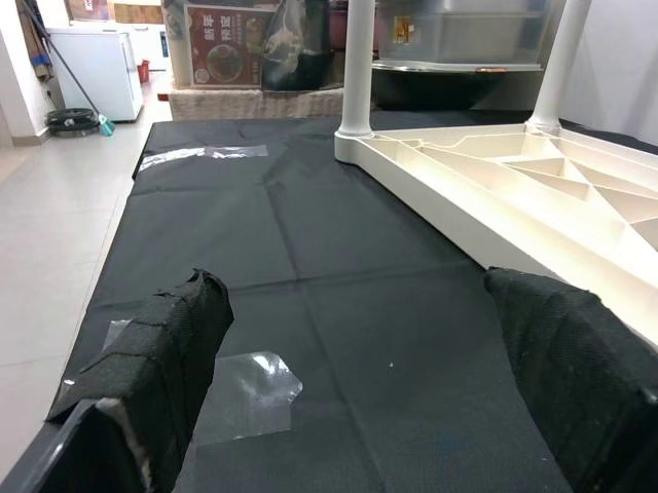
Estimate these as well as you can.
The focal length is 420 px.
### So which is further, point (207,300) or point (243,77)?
point (243,77)

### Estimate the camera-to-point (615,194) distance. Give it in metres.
0.415 metres

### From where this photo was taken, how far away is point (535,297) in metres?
0.085 metres

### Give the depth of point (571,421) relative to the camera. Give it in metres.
0.074 metres

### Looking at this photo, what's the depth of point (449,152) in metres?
0.531 metres

